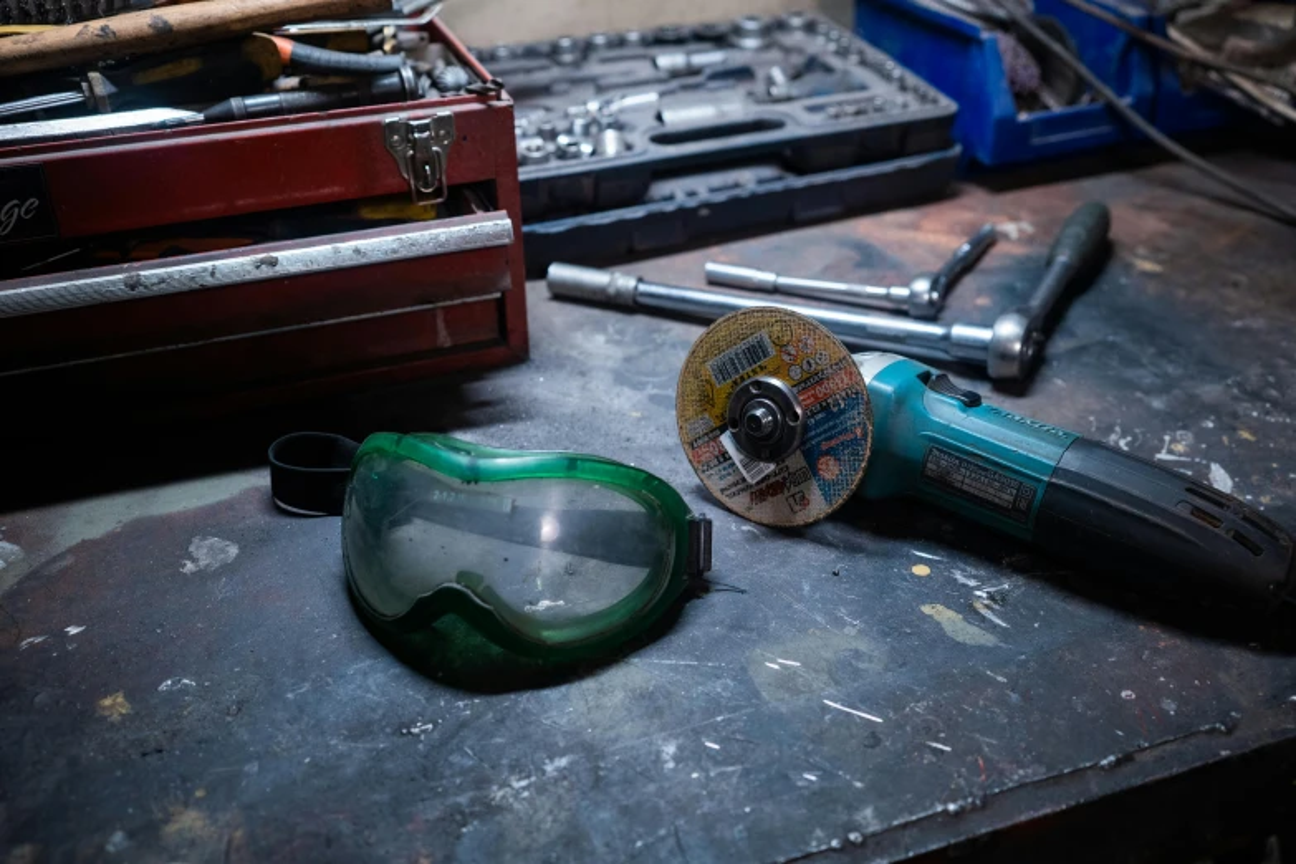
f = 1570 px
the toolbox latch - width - 3 centimetres
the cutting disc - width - 11 centimetres
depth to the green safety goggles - 74 centimetres
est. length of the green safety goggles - 21 centimetres
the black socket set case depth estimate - 112 centimetres
